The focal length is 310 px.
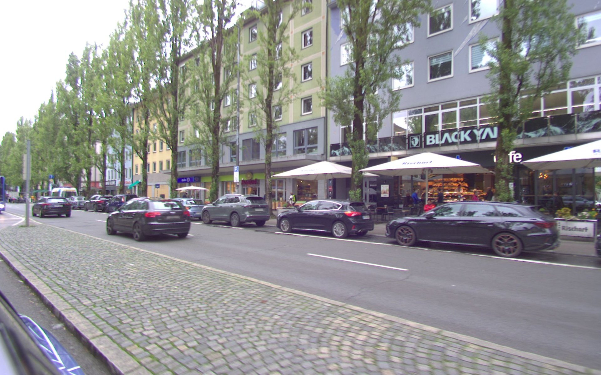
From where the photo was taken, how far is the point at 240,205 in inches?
605

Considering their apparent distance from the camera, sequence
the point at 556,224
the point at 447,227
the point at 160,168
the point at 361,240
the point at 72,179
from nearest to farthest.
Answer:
the point at 556,224, the point at 447,227, the point at 361,240, the point at 160,168, the point at 72,179

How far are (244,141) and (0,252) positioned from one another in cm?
2595

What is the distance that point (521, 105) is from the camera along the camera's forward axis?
12.3 m

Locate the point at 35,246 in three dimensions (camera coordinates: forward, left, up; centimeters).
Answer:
(835, 695, -156)

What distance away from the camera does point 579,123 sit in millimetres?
14274

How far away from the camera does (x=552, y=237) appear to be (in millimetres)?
7556

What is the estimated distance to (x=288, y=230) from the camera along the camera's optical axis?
13209 mm

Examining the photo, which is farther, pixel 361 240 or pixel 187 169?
pixel 187 169

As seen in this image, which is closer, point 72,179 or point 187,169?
point 187,169

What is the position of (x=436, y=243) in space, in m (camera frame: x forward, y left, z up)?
(10.27, -4.62, -1.84)

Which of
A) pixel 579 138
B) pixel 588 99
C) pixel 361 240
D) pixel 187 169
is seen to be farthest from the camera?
pixel 187 169

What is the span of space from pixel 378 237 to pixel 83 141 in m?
57.5

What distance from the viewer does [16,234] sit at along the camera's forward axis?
1112cm

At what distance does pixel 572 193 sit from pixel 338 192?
14.7m

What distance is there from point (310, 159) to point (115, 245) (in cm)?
1753

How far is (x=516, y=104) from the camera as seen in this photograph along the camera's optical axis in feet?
39.2

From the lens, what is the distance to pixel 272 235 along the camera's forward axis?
494 inches

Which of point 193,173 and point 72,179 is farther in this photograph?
point 72,179

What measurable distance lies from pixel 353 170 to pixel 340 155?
3.14 m

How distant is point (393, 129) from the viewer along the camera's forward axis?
21943 millimetres

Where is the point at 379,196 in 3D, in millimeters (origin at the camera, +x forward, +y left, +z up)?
(22334, -5995, -670)

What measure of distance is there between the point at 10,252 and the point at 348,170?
15.9m
